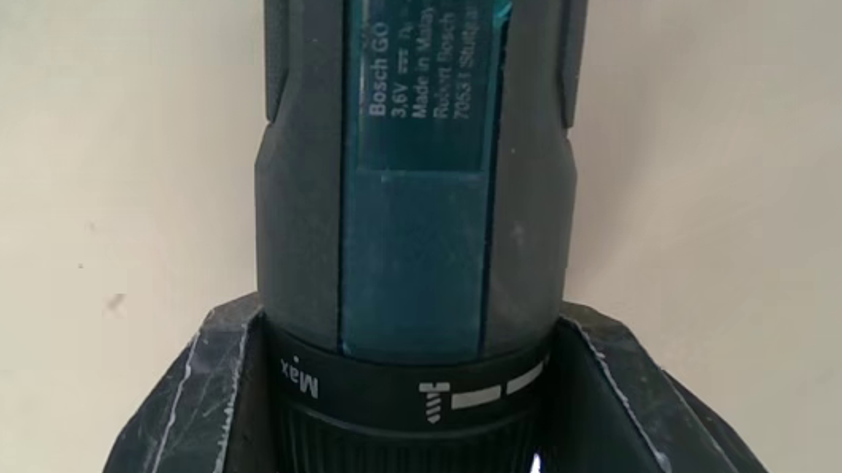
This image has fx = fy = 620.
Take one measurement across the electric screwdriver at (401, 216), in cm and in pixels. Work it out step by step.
Physical size ≈ 3.6 cm
Opposite edges: (258, 213), (571, 220)
Size in the image = √((571 − 258)² + (220 − 213)²) = 313 px
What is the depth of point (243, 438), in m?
0.07
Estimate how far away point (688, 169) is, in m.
0.09
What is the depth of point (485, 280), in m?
0.07
